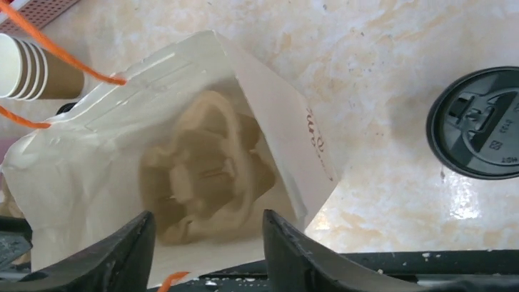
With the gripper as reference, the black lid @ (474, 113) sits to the right.
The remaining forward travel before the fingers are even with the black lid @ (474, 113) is 11.0 centimetres.
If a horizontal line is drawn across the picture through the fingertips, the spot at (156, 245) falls below it.
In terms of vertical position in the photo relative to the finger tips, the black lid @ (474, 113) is further up.
